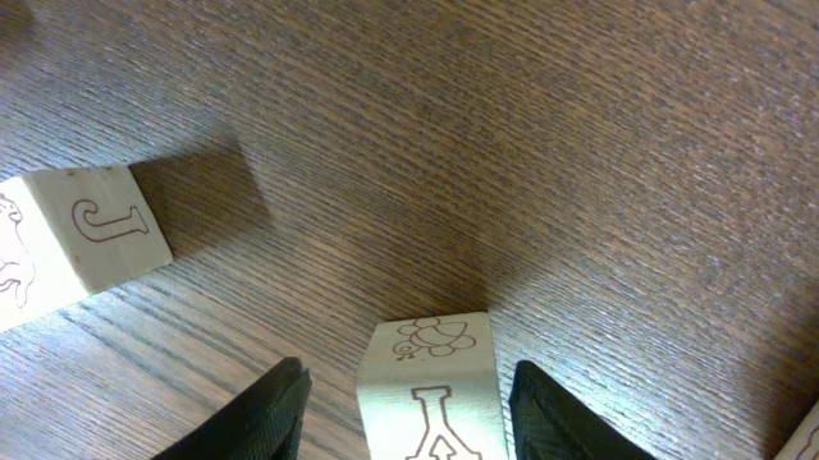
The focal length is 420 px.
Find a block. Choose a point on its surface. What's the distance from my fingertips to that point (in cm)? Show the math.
Where the fingertips would meet: at (404, 380), depth ≈ 9.5 cm
Block: at (428, 391), depth ≈ 8.5 cm
Ahead = object depth − fingertip depth = 8.5 − 9.5 = -1.0 cm
Right of the fingertips ≈ 0.5 cm
Down from the fingertips ≈ -0.1 cm
Distance = √(ahead² + right² + down²) = √((-1.0)² + 0.5² + (-0.1)²) = 1.1 cm
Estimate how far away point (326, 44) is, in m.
0.106
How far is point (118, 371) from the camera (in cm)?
13.4
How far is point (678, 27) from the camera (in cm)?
9.5
